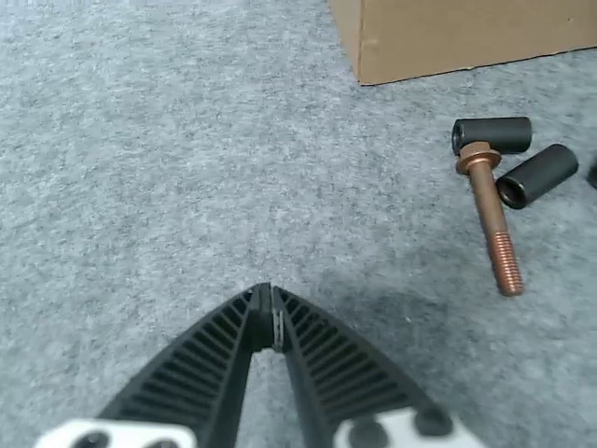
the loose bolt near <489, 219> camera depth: 0.193 m
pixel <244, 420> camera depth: 0.166 m
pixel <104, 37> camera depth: 0.299 m
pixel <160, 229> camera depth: 0.214 m
